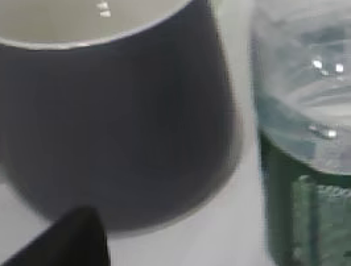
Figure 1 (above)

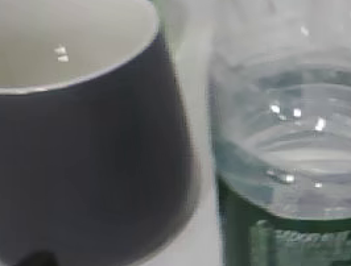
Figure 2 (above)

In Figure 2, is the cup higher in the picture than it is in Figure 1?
no
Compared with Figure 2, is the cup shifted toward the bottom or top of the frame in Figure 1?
top
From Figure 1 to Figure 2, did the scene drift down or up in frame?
down
